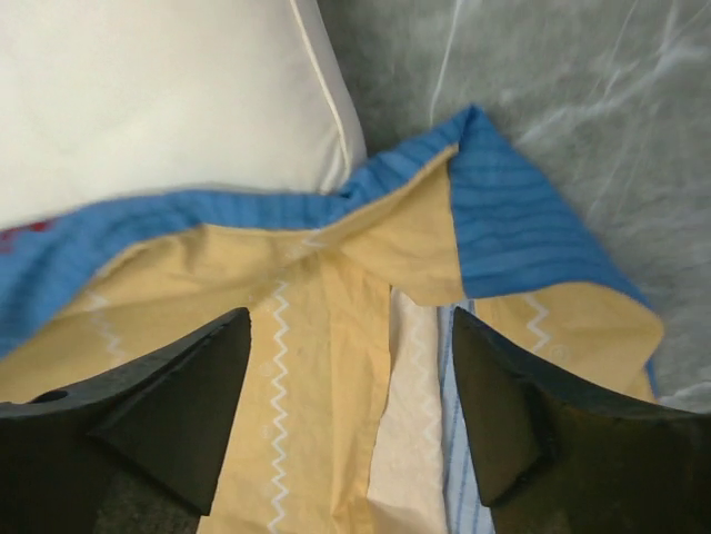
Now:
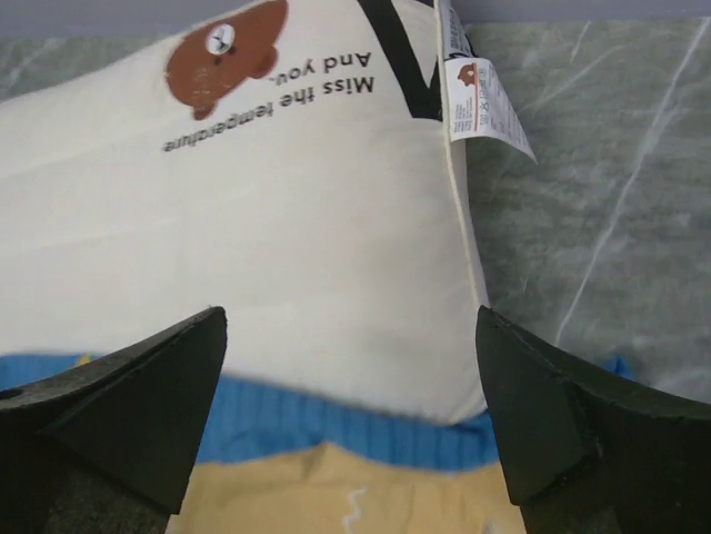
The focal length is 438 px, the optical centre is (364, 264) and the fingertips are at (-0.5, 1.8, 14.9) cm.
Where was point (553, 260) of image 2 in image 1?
[416, 35]
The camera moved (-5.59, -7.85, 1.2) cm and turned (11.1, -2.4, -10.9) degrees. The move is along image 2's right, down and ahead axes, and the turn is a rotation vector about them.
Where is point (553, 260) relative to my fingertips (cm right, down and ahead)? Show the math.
Same point in image 1: (416, 35)
Lens distortion: small
Corrected for the turn = (416, 35) rotated by (-11.1, 2.4, 10.9) degrees = (462, 147)
Parallax in y = 147 - 260 = -113 px
Pixels from centre = 147 - 264 = -117 px
Depth = (focal length * move down - pixels from centre * move ahead) / parallax = (438 * (-7.85) - (-117) * 1.2) / (-113) = (-3438.3 - (-140.4)) / (-113) = -3297.9 / (-113) = 29.2 cm
Right of the camera = (x - centre x) * depth / focal length = (553 - 364) * 29.2 / 438 = 12.6 cm
Down from the camera = (y - centre y) * depth / focal length = (260 - 264) * 29.2 / 438 = -0.3 cm
Offset = (right, down, depth) - fingertips = (12.6, -0.3, 29.2) - (-0.5, 1.8, 14.9) = (13.1, -2.1, 14.3) cm
If I closed now, would that point be between the fingertips? no
